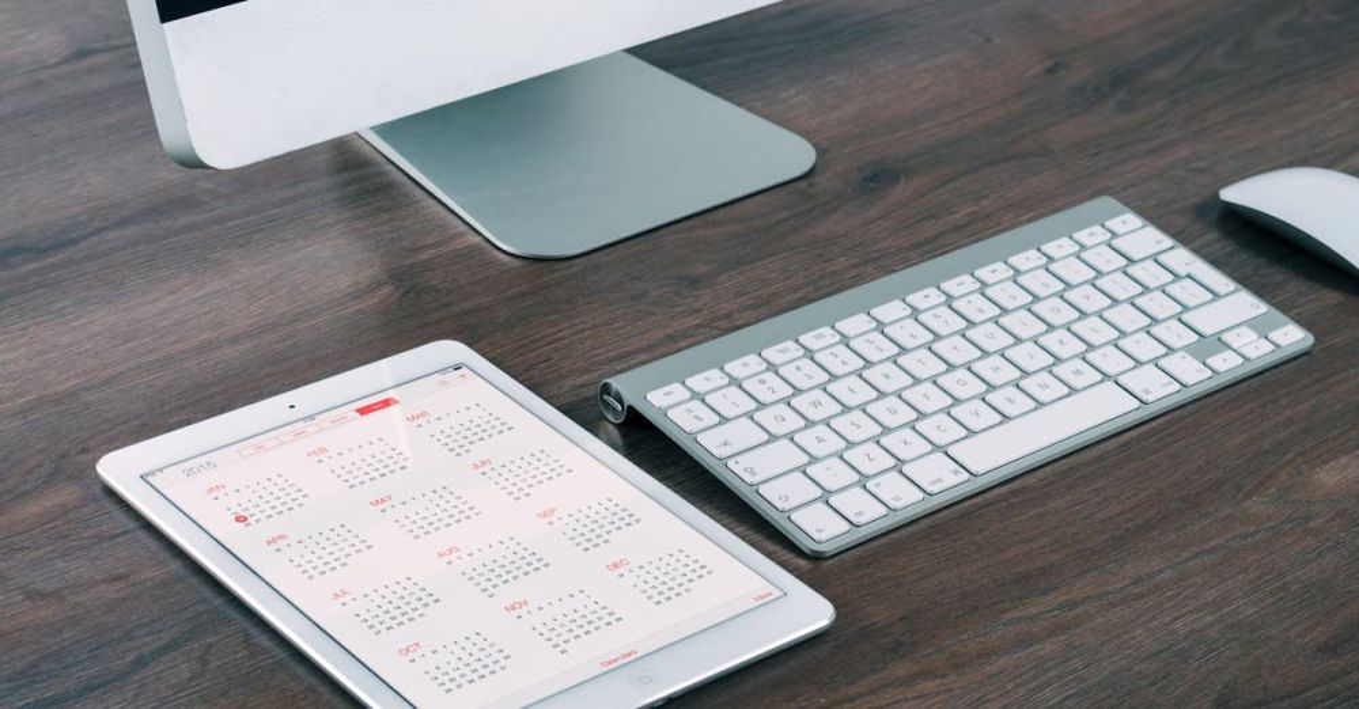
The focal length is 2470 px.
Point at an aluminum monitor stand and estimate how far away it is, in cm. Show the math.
Pixel: (590, 155)
Edge pixels: (366, 139), (814, 151)
Apparent size = √((814 − 366)² + (151 − 139)²) = 448 px
True size ≈ 22.2 cm
Depth = focal length × true size ÷ apparent size = 2470 × 22.2 ÷ 448 = 122.4 cm
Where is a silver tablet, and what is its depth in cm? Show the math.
Pixel: (462, 543)
Edge pixels: (109, 457), (816, 630)
Apparent size = √((816 − 109)² + (630 − 457)²) = 728 px
True size ≈ 27.9 cm
Depth = focal length × true size ÷ apparent size = 2470 × 27.9 ÷ 728 = 94.7 cm
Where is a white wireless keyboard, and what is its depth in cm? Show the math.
Pixel: (958, 371)
Edge pixels: (616, 420), (1268, 306)
Apparent size = √((1268 − 616)² + (420 − 306)²) = 662 px
True size ≈ 27.9 cm
Depth = focal length × true size ÷ apparent size = 2470 × 27.9 ÷ 662 = 104.1 cm
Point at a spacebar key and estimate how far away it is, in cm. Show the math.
Pixel: (1043, 428)
Edge pixels: (957, 461), (1131, 394)
Apparent size = √((1131 − 957)² + (461 − 394)²) = 186 px
True size ≈ 7.6 cm
Depth = focal length × true size ÷ apparent size = 2470 × 7.6 ÷ 186 = 100.9 cm
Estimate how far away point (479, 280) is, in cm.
113.4
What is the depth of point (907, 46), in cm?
136.3
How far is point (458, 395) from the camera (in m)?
1.035
